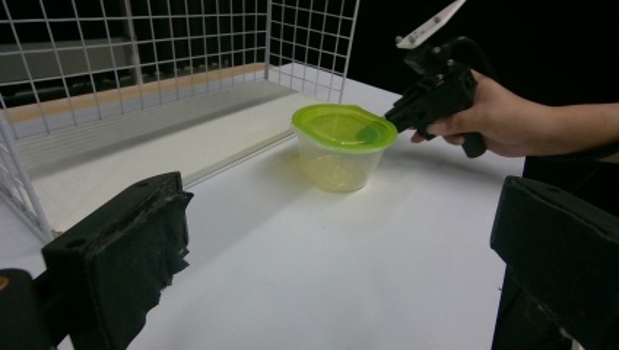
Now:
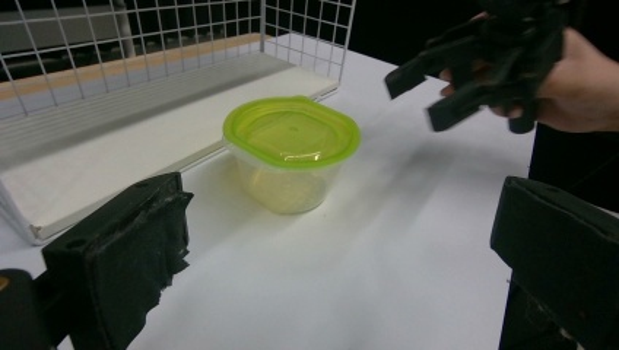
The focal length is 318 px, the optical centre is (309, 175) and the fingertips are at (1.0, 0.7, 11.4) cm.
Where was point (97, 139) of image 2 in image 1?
[113, 155]
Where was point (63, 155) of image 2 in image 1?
[82, 168]
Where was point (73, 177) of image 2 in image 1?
[91, 188]
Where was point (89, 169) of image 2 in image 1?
[106, 182]
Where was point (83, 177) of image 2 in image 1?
[101, 188]
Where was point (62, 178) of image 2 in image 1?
[81, 189]
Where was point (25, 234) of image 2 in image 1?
[47, 238]
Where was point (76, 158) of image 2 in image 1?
[94, 171]
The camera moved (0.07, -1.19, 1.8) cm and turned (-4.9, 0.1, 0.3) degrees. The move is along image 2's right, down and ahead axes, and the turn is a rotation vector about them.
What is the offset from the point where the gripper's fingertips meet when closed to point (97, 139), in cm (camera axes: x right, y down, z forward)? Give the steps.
Same point in image 1: (113, 155)
Lens distortion: small
Without the rotation = (113, 155) rotated by (4.9, -0.1, -0.3) degrees = (110, 128)
Disparity in x = 110 − 97 = 13 px
Pixels from centre = 110 − 309 = -199 px
Depth = (focal length × move right − pixels from centre × move ahead) ÷ disparity = (318 × 0.07 − (-199) × 1.8) ÷ 13 = (22.26 − (-358.2)) ÷ 13 = 380.46 ÷ 13 = 29.3 cm
Right of the camera ≈ -19.8 cm
Down from the camera ≈ -3.4 cm
Offset = (right, down, depth) − fingertips = (-19.8, -3.4, 29.3) − (1.0, 0.7, 11.4) = (-20.8, -4.1, 17.9) cm
Would the fingertips close on that exact spot? no
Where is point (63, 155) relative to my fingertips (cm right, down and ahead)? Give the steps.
Same point in image 1: (82, 168)
Lens distortion: small
Without the rotation = (82, 168) rotated by (4.9, -0.1, -0.3) degrees = (80, 142)
Disparity in x = 80 − 63 = 17 px
Pixels from centre = 80 − 309 = -229 px
Depth = (focal length × move right − pixels from centre × move ahead) ÷ disparity = (318 × 0.07 − (-229) × 1.8) ÷ 17 = (22.26 − (-412.2)) ÷ 17 = 434.46 ÷ 17 = 25.6 cm
Right of the camera ≈ -20.1 cm
Down from the camera ≈ -1.6 cm
Offset = (right, down, depth) − fingertips = (-20.1, -1.6, 25.6) − (1.0, 0.7, 11.4) = (-21.1, -2.3, 14.2) cm
Would the fingertips close on that exact spot? no
